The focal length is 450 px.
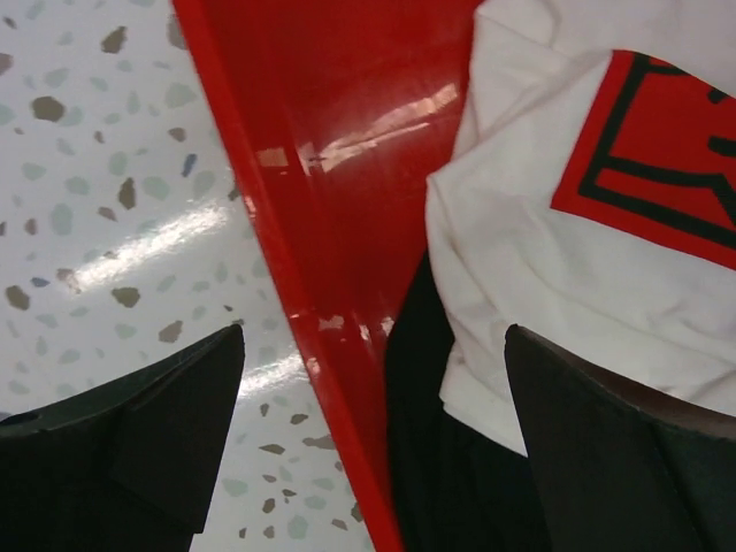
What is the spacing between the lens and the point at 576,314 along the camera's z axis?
24.7 centimetres

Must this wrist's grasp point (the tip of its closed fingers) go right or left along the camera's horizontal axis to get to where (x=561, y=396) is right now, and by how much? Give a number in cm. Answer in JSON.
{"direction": "right", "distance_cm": 4.4}

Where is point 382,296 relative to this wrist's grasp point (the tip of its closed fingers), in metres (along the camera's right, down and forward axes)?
(0.005, -0.009, 0.145)

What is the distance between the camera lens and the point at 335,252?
287 mm

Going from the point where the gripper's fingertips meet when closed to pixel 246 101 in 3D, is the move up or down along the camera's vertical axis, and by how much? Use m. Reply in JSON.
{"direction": "up", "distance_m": 0.106}

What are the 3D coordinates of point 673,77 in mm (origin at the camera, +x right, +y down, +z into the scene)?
(138, -96, 209)

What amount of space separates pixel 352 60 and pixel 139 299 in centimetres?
21.0

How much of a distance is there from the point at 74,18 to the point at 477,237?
278mm

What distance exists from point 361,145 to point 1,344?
0.950ft

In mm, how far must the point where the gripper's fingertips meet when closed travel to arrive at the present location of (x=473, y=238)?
117

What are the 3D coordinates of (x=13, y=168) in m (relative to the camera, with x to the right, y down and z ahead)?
(-0.238, -0.075, 0.293)

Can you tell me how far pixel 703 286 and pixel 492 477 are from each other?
166 mm

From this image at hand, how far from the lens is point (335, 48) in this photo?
268mm

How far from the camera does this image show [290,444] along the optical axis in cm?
32.5

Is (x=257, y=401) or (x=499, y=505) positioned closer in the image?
(x=499, y=505)

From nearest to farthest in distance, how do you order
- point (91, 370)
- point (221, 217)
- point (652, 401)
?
point (652, 401) → point (221, 217) → point (91, 370)

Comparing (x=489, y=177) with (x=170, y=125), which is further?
(x=170, y=125)

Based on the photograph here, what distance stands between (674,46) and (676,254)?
0.367ft

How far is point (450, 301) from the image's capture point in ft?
0.828

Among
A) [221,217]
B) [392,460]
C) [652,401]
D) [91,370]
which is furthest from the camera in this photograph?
[91,370]

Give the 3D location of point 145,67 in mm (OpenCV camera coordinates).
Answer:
(-144, -134, 278)

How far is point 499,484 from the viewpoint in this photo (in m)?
0.288

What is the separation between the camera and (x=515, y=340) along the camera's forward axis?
139 mm

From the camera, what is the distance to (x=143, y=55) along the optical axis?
277 mm

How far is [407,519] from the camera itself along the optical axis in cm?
25.8

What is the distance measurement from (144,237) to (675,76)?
31.5 cm

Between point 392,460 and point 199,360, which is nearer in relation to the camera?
point 199,360
